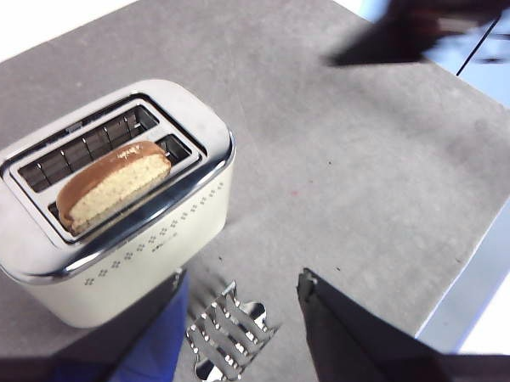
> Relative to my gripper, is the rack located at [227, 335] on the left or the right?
Left.
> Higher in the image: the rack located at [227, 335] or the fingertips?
The fingertips.
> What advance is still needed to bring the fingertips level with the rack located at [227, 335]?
Roughly 27.9 centimeters.
